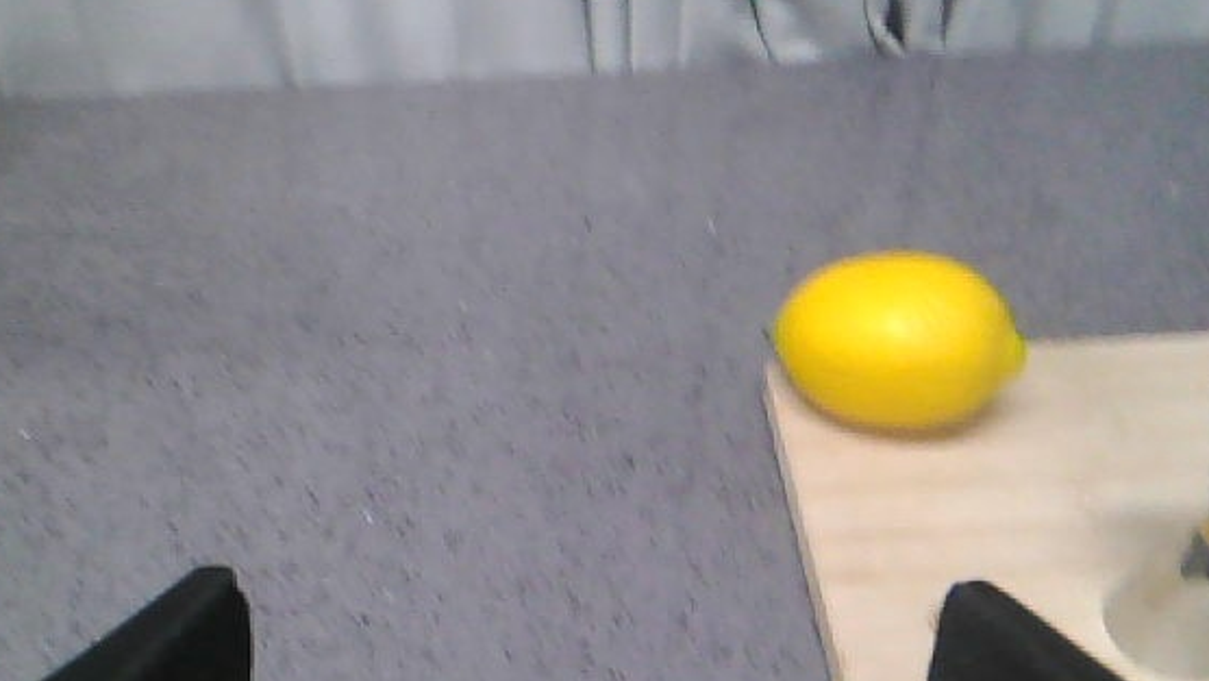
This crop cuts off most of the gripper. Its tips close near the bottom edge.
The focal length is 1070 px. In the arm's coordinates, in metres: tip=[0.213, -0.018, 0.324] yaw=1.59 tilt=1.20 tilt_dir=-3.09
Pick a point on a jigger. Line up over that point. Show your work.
Jigger: pixel (1175, 616)
Going straight down, the gripper lands: below the image
Gap right in the image ≈ 0.171 m
Gap up in the image ≈ 0.127 m
Image right, in the arm's axes = (cos(yaw), sin(yaw)) = (cos(1.59), sin(1.59)) = (-0.019, 1.000)
Image up, in the arm's axes = (-sin(yaw), cos(yaw)) = (-1.000, -0.019)
Move = gap right × image right + gap up × image up = 0.171 × (-0.019, 1.000) + 0.127 × (-1.000, -0.019) = (-0.130, 0.169) m
Target = tip + move = (0.213, -0.018) + (-0.130, 0.169) = (0.083, 0.151) m
Distance to move = √((-0.130)² + 0.169²) = 0.213 m
Lined up before moving (within 0.02 m)? 0.213 ≥ 0.02, so no
